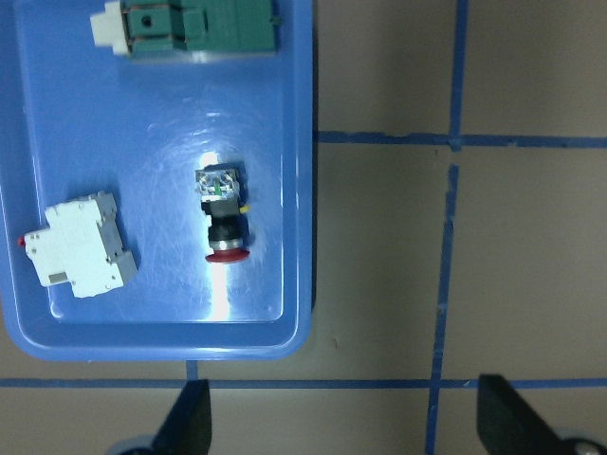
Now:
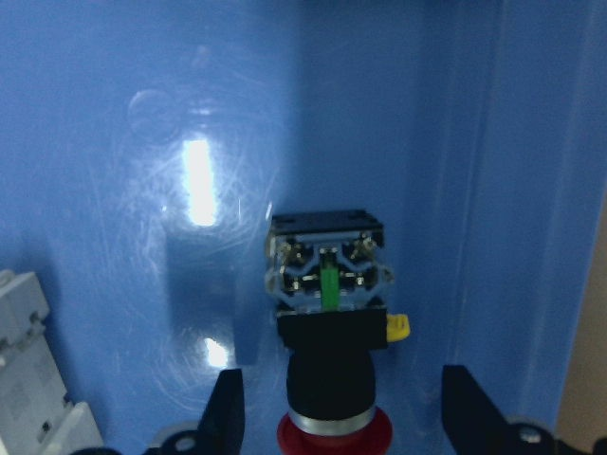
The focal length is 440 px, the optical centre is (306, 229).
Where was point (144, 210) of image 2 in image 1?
[153, 168]
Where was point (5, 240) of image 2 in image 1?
[101, 181]
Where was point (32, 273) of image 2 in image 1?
[111, 194]
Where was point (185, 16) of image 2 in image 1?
[167, 97]
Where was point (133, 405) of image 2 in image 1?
[149, 252]
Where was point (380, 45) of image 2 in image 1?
[238, 104]
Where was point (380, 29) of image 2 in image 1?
[238, 98]
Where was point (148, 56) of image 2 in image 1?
[154, 111]
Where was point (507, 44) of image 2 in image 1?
[285, 102]
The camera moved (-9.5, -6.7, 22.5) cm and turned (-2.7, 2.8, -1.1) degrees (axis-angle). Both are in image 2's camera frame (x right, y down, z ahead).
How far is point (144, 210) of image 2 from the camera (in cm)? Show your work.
In image 1: (153, 168)
Lens distortion: small
Without the rotation = (153, 168) rotated by (2.7, -2.8, 1.1) degrees = (129, 142)
Shift in y = 142 - 210 = -68 px
Pixels from centre = 142 - 229 = -87 px
Depth = (focal length * move down - pixels from centre * move ahead) / shift = (440 * (-6.7) - (-87) * 22.5) / (-68) = (-2948 - (-1957.5)) / (-68) = -990.5 / (-68) = 14.6 cm
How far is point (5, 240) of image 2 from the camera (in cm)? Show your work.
In image 1: (101, 181)
Lens distortion: small
Without the rotation = (101, 181) rotated by (2.7, -2.8, 1.1) degrees = (74, 154)
Shift in y = 154 - 240 = -86 px
Pixels from centre = 154 - 229 = -75 px
Depth = (focal length * move down - pixels from centre * move ahead) / shift = (440 * (-6.7) - (-75) * 22.5) / (-86) = (-2948 - (-1687.5)) / (-86) = -1260.5 / (-86) = 14.7 cm
